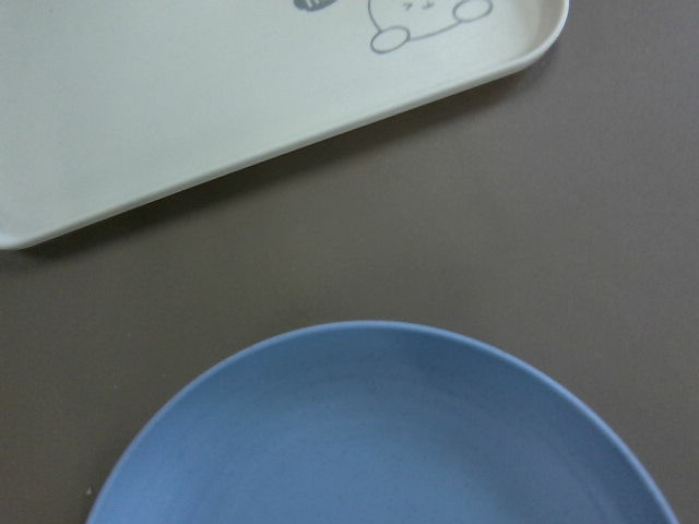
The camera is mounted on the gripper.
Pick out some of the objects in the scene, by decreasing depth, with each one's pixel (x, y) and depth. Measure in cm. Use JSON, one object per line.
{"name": "white tray", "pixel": [107, 108], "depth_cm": 25.8}
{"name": "blue plate", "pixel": [353, 423], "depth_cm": 20.7}

